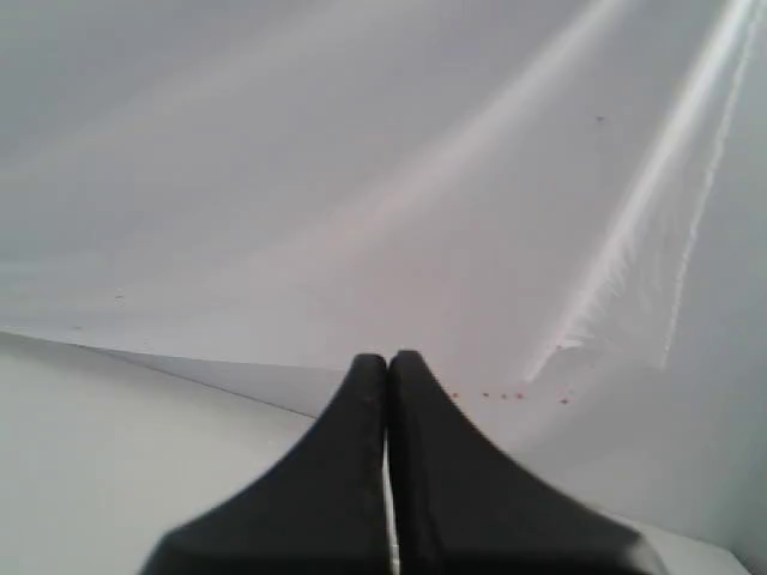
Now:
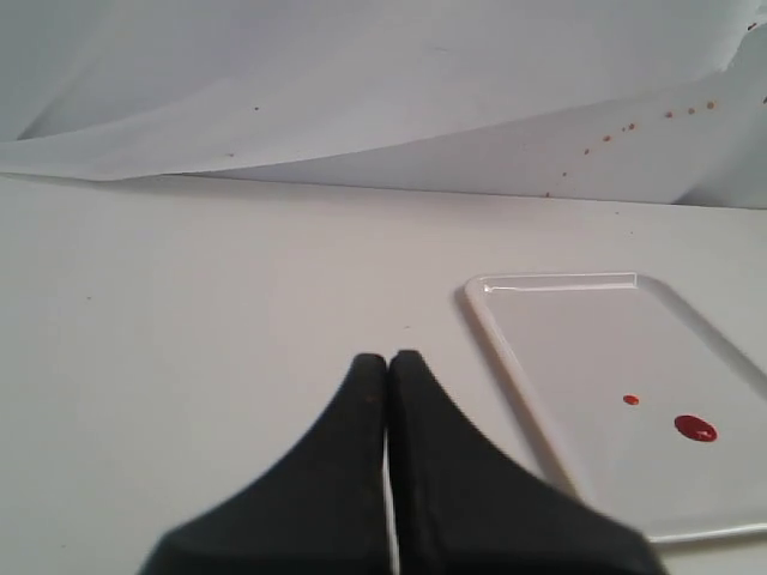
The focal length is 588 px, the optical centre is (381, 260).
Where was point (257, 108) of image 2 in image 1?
[122, 296]
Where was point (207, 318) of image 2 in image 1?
out of view
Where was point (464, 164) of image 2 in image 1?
[307, 388]
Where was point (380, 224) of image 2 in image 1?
[207, 438]
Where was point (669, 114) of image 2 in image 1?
[486, 394]
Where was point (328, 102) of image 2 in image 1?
[195, 311]
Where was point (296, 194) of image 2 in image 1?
[133, 380]
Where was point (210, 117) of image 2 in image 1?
[70, 292]
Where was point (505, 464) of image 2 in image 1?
on the gripper
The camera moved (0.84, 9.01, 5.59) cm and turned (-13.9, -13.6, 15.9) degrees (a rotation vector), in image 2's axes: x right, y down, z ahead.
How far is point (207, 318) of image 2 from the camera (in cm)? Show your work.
Same point in image 1: out of view, so can't triangulate
Depth ~ 45.8 cm
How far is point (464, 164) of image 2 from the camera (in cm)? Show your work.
Same point in image 1: (307, 388)
Lens distortion: small
Corrected for the turn = (307, 388) rotated by (13.9, 13.6, -15.9) degrees = (464, 240)
Disparity in y = 240 - 164 = 76 px
Pixels from centre = 240 - 260 = -20 px
Depth = (focal length * move down - pixels from centre * move ahead) / disparity = (588 * 9.01 - (-20) * 5.59) / 76 = (5297.88 - (-111.8)) / 76 = 5409.68 / 76 = 71.2 cm
